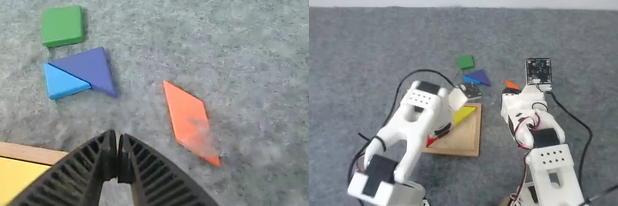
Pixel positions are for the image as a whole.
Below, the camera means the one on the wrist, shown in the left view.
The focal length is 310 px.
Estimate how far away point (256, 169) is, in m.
0.217
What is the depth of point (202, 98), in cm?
24.3
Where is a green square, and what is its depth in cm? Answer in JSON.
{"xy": [61, 25], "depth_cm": 27.8}
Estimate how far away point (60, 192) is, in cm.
9.3
